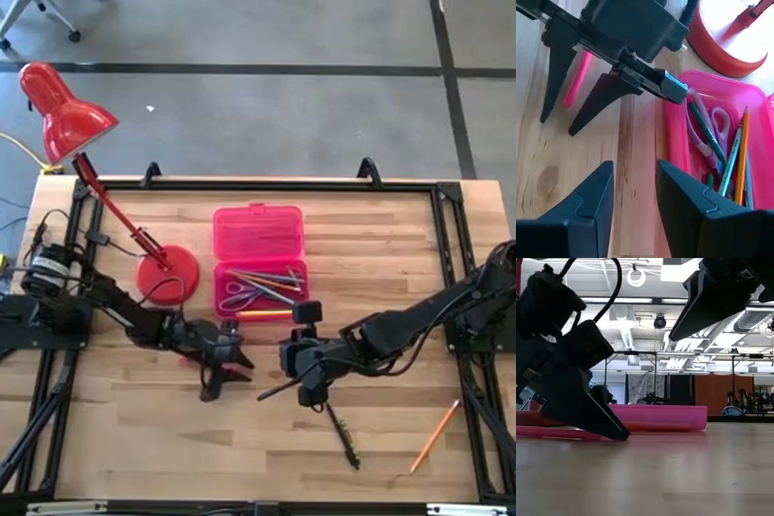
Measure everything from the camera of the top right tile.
Before grasping the pink pen at (578,79), what lateral and vertical alignment move is needed, in inches?
1.8 left and 0.8 up
What depth would a depth sensor at the camera report for the pink pen at (578,79), in inches?
9.6
